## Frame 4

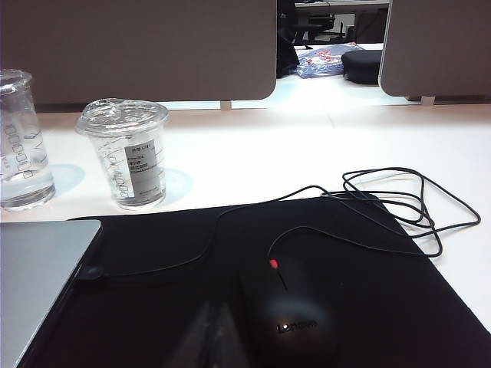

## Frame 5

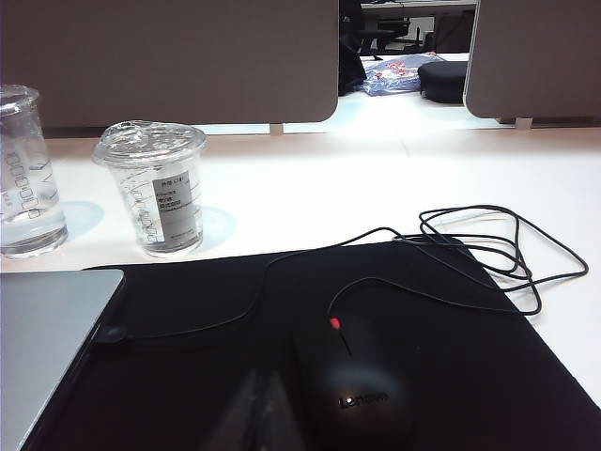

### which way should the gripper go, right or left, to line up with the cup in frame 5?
Left.

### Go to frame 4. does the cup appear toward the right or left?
Left.

